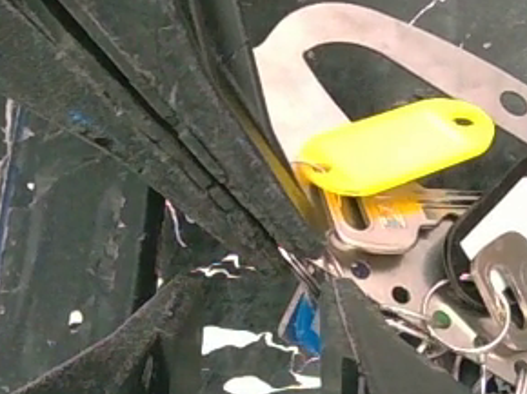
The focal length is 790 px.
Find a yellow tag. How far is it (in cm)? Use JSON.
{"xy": [389, 147], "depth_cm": 17.2}
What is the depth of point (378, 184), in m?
0.17
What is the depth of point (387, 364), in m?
0.10
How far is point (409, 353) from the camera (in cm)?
10.3
